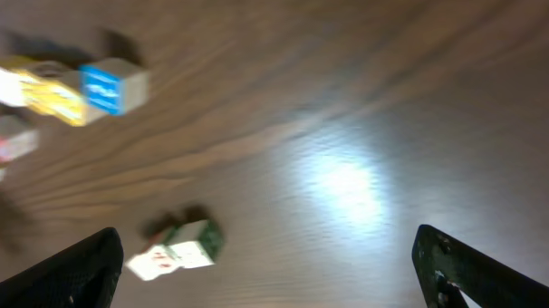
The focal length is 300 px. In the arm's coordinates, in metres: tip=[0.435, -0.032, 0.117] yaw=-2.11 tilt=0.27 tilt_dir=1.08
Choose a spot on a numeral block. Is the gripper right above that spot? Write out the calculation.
Numeral block: pixel (5, 137)
Spot straight below the gripper: (311, 119)
Error right in the picture ≈ -0.284 m
Error up in the picture ≈ -0.042 m
Picture right, in the arm's axes = (cos(yaw), sin(yaw)) = (cos(-2.11), sin(-2.11)) = (-0.513, -0.858)
Picture up, in the arm's axes = (-sin(yaw), cos(yaw)) = (0.858, -0.513)
Move = error right · picture right + error up · picture up = -0.284 · (-0.513, -0.858) + (-0.042) · (0.858, -0.513) = (0.110, 0.265) m
New position = tip + move = (0.435, -0.032) + (0.110, 0.265) = (0.545, 0.233) m
Length of the move = √(0.110² + 0.265²) = 0.287 m
Lined up (within 0.02 m)? 0.287 ≥ 0.02, so no
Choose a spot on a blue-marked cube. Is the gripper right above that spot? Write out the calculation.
Blue-marked cube: pixel (114, 80)
Spot straight below the gripper: (311, 119)
Error right in the picture ≈ -0.134 m
Error up in the picture ≈ 0.025 m
Picture right, in the arm's axes = (cos(yaw), sin(yaw)) = (cos(-2.11), sin(-2.11)) = (-0.513, -0.858)
Picture up, in the arm's axes = (-sin(yaw), cos(yaw)) = (0.858, -0.513)
Move = error right · picture right + error up · picture up = -0.134 · (-0.513, -0.858) + 0.025 · (0.858, -0.513) = (0.090, 0.102) m
New position = tip + move = (0.435, -0.032) + (0.090, 0.102) = (0.525, 0.070) m
Length of the move = √(0.090² + 0.102²) = 0.136 m
Lined up (within 0.02 m)? 0.136 ≥ 0.02, so no
